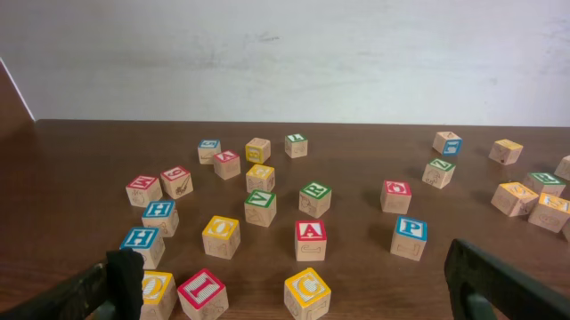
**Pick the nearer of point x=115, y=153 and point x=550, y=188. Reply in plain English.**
Should be point x=550, y=188.

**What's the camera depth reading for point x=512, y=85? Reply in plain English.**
About 57.7 centimeters from the camera.

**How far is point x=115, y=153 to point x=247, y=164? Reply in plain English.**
About 24.0 centimeters, straight-line.

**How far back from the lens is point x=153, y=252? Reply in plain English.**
Depth: 28.8 centimeters.

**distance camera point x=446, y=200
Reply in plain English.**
The depth is 39.9 centimeters.

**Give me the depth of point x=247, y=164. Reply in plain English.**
47.3 centimeters or so.

